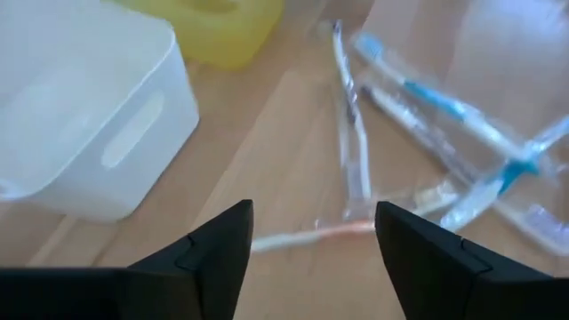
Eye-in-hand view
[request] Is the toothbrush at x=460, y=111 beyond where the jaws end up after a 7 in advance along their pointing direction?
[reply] No.
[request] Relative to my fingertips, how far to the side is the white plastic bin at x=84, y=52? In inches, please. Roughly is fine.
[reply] Left by 8 in.
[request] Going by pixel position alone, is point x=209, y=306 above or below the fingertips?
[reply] Below.
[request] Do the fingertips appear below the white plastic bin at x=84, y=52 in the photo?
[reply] Yes.
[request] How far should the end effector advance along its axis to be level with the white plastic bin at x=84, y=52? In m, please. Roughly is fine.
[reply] Roughly 0.19 m.
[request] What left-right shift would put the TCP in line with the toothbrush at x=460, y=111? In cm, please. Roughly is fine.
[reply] Right by 13 cm.
